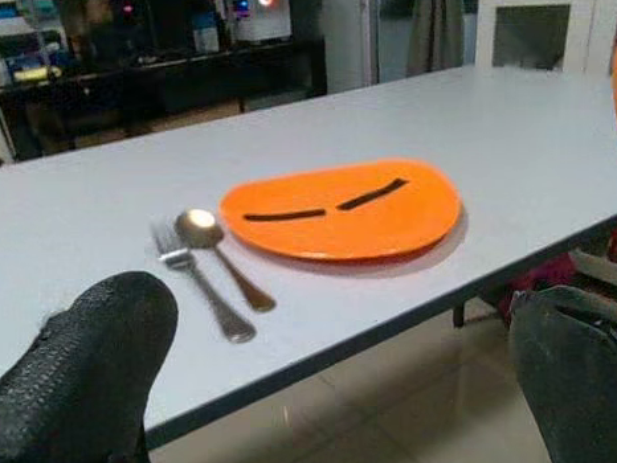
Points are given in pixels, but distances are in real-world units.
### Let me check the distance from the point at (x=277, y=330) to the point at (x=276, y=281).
61 millimeters.

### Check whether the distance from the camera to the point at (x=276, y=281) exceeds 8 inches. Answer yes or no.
Yes.

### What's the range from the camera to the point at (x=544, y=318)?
87 millimeters.

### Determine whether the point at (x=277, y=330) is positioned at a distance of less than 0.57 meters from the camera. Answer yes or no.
Yes.

